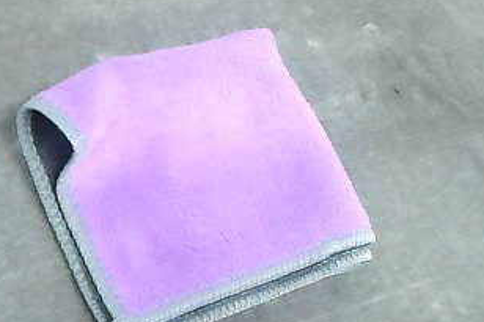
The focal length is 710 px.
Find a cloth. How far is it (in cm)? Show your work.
Pixel: (197, 192)
Edge pixels: (145, 54), (243, 310)
Size in pixels = sqrt((243 - 145)^2 + (310 - 54)^2) = 274 px
True size: about 12.4 cm
Distance from the camera = focal length * true size / size in pixels = 710 * 12.4 / 274 = 32.1 cm
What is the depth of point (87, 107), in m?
0.295
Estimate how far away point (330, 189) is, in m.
0.354
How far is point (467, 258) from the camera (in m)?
0.374
